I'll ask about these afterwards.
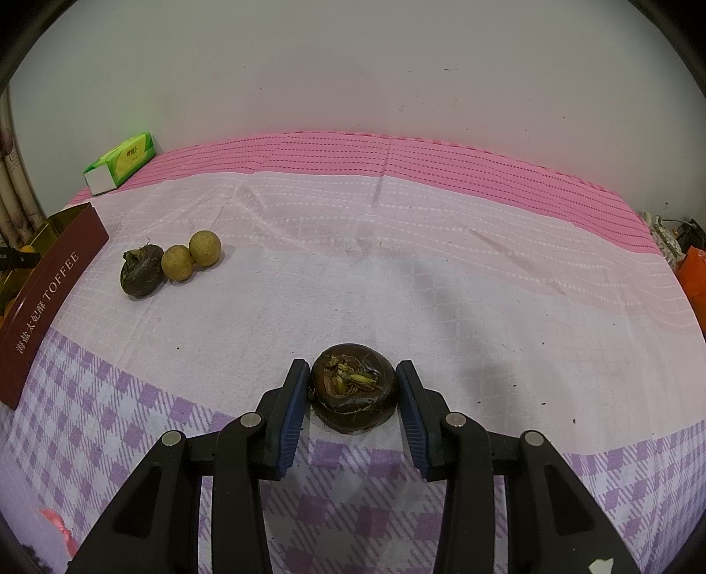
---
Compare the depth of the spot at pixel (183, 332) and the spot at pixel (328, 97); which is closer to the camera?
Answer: the spot at pixel (183, 332)
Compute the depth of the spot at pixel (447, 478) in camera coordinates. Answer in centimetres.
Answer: 6.6 cm
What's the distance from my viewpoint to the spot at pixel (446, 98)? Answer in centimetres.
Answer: 28.7 cm
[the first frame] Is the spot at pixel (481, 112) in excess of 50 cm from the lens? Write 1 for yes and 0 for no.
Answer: 0
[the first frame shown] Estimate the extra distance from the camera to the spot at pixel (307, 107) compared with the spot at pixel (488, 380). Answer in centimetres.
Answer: 20.5 cm
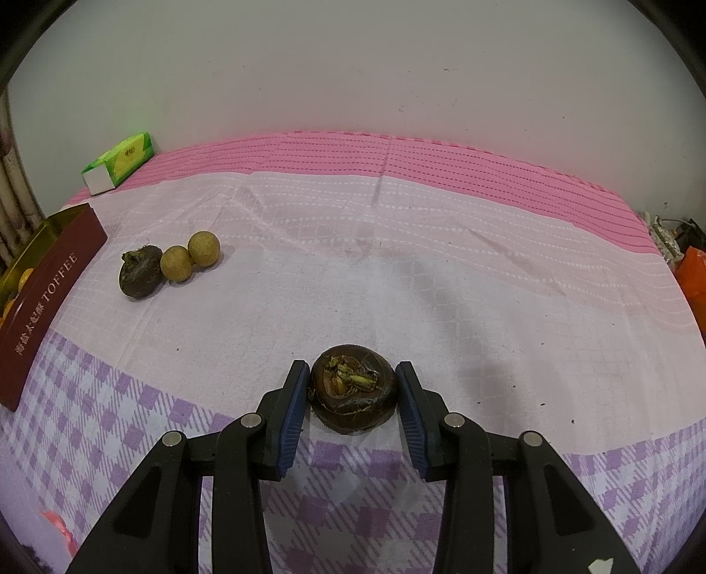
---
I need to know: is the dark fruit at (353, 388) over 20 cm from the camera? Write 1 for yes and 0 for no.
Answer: 0
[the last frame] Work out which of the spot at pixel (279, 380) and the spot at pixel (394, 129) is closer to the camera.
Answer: the spot at pixel (279, 380)
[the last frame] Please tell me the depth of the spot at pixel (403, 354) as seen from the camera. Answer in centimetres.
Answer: 13.4 cm
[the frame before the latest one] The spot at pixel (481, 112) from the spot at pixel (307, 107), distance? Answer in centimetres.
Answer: 25.5 cm
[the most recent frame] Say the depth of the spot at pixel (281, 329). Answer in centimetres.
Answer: 14.3 cm
